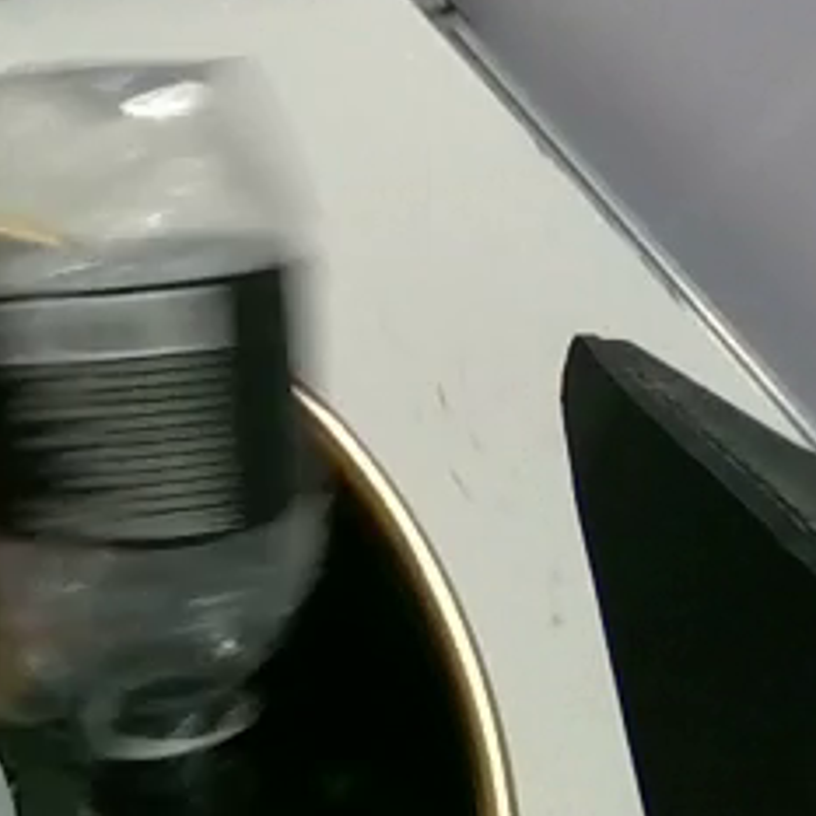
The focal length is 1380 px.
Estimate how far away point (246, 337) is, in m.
0.24
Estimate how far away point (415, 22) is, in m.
0.79
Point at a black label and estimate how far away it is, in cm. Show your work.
Position in the image: (138, 411)
Endpoints: (122, 290), (148, 541)
Span in the image = √((148 − 122)² + (541 − 290)²) = 252 px
Actual span ≈ 4.3 cm
Depth = focal length × actual span ÷ span in the image = 1380 × 4.3 ÷ 252 = 23.5 cm
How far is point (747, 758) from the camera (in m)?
0.10
